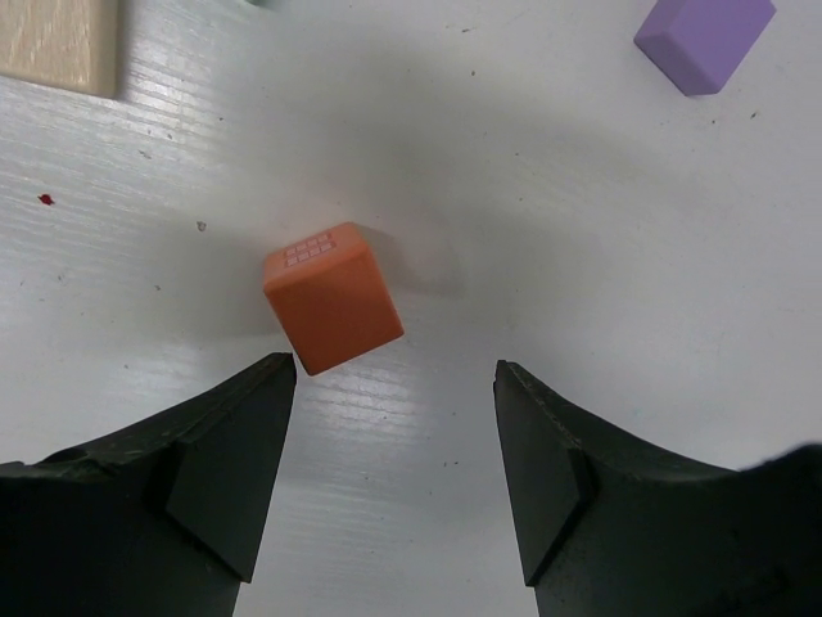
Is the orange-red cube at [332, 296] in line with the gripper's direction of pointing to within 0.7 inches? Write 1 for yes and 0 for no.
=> 0
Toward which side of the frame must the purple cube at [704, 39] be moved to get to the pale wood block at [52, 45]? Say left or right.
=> left
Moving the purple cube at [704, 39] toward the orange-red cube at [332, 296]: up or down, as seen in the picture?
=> down
